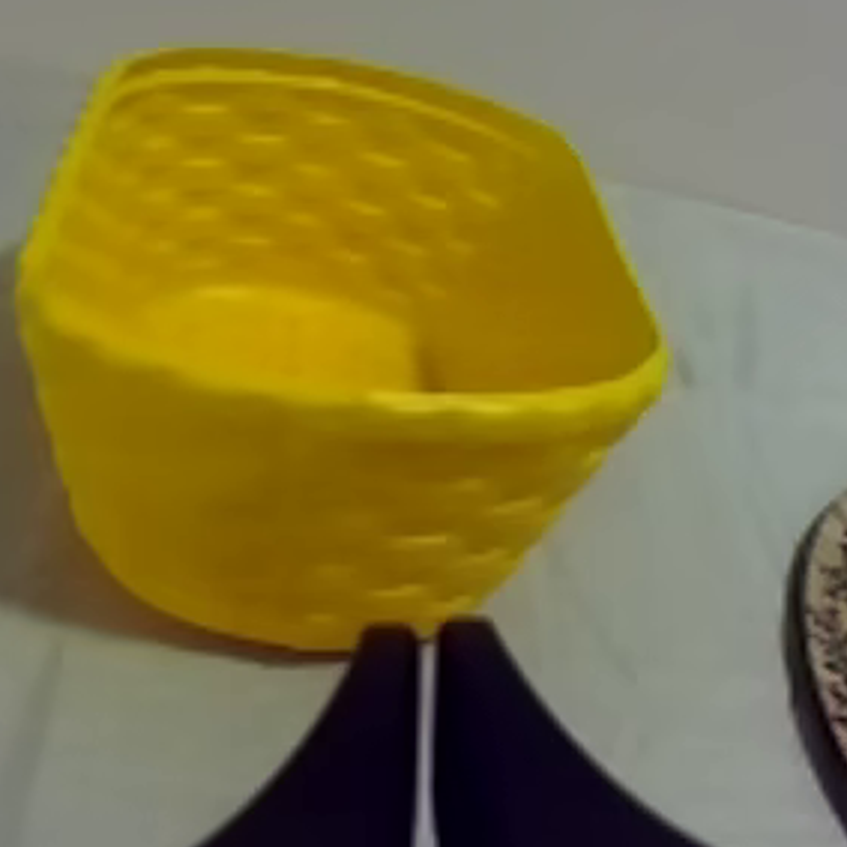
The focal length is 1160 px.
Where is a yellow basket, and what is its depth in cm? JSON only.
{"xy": [339, 327], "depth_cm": 50.9}
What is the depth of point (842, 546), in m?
0.448
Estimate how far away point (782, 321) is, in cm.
60.9
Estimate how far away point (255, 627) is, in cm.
35.0
